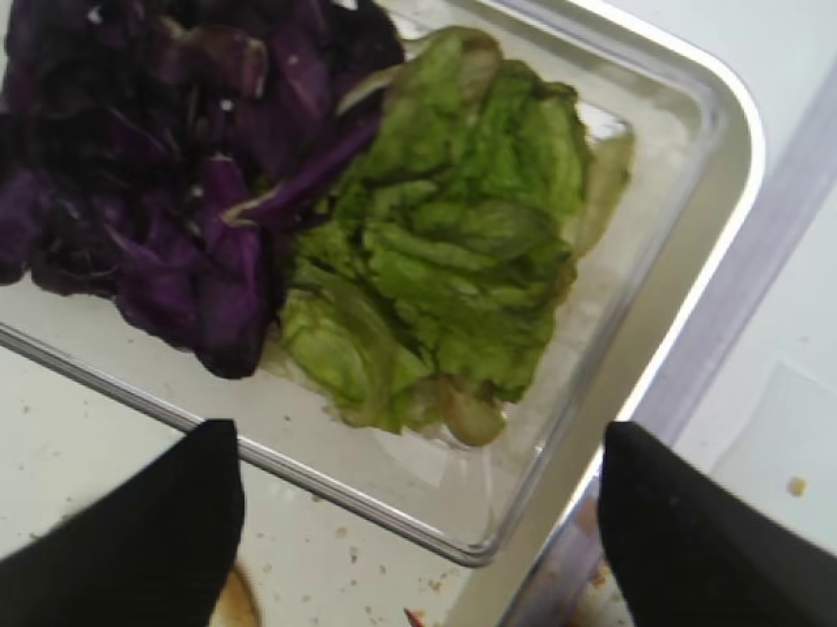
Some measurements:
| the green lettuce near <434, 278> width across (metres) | 0.071 |
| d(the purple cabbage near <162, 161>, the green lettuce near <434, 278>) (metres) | 0.085 |
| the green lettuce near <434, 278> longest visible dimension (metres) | 0.114 |
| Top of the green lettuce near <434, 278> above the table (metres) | 0.042 |
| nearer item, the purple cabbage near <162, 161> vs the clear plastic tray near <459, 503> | purple cabbage |
